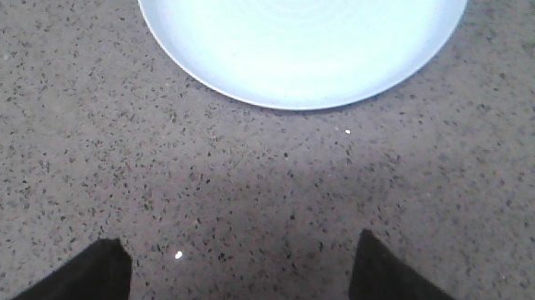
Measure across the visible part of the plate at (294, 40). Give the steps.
True size ≈ 15.2 cm
Edge pixels: (157, 40), (447, 40)
Size in pixels = 447 - 157 = 290 px
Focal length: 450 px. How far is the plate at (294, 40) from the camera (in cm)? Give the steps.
Depth = focal length × true size / size in pixels = 450 × 15.2 / 290 = 23.6 cm
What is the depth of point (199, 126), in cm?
25.0
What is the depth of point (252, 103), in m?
0.241
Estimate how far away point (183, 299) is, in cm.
22.3
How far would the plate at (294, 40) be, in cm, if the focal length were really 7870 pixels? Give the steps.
Depth = focal length × true size / size in pixels = 7870 × 15.2 / 290 = 412.5 cm
